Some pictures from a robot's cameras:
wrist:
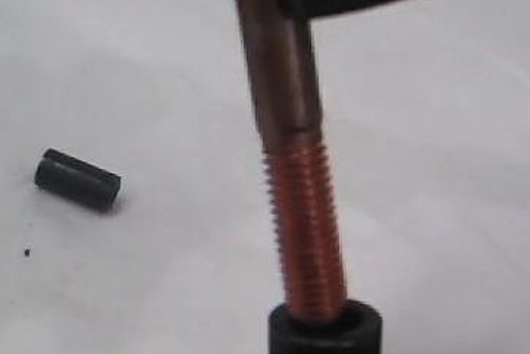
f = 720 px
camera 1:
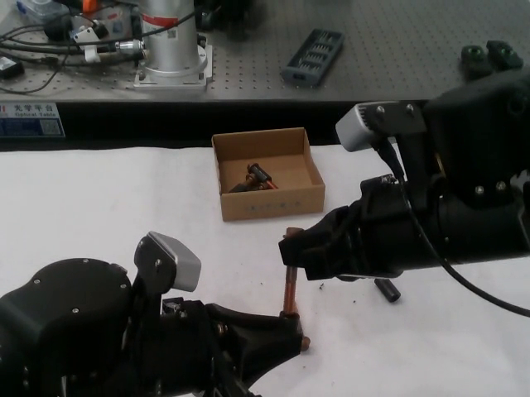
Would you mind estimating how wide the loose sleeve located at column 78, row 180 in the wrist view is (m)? about 0.019 meters
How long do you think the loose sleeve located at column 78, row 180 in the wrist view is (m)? about 0.036 meters
